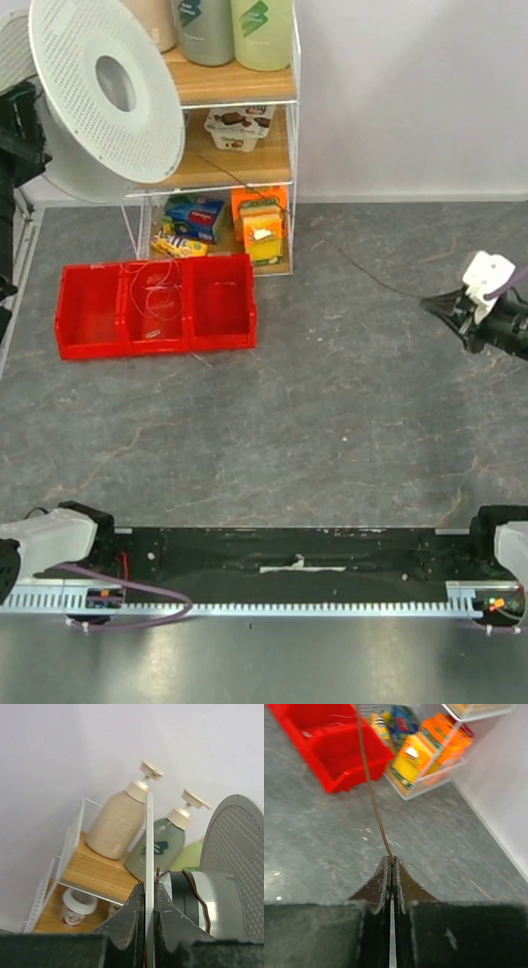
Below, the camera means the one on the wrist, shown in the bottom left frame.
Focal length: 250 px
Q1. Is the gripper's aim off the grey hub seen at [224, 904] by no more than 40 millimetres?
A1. no

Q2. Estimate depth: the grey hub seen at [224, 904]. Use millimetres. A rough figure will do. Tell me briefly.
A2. Somewhere near 164 millimetres.

